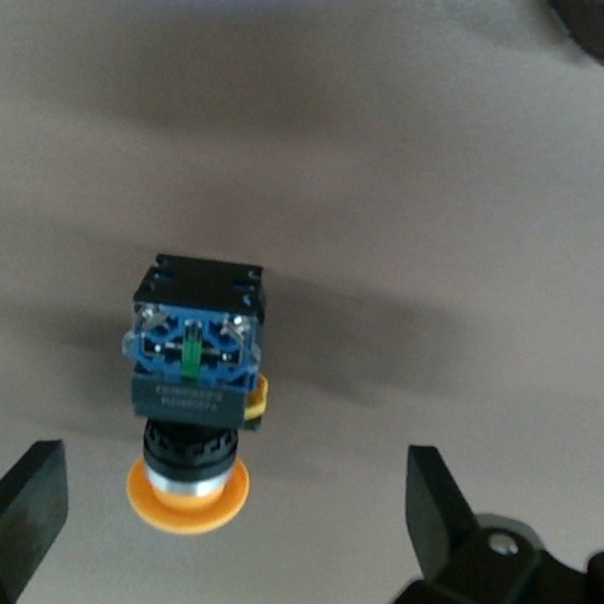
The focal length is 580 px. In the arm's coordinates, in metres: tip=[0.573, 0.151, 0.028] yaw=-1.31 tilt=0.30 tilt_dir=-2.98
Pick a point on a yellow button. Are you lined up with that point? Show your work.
Yellow button: at (191, 387)
Going straight down, the gripper lands at: (244, 427)
Offset right in the picture: about -0.013 m
Offset up in the picture: about 0.021 m
Picture right, in the arm's axes = (cos(yaw), sin(yaw)) = (cos(-1.31), sin(-1.31)) = (0.258, -0.966)
Picture up, in the arm's axes = (-sin(yaw), cos(yaw)) = (0.966, 0.258)
Move = offset right * picture right + offset up * picture up = -0.013 * (0.258, -0.966) + 0.021 * (0.966, 0.258) = (0.017, 0.018) m
Target = tip + move = (0.573, 0.151) + (0.017, 0.018) = (0.590, 0.169) m
Distance to move = sqrt(0.017^2 + 0.018^2) = 0.025 m
Lined up (within 0.02 m)? 0.025 >= 0.02, so no
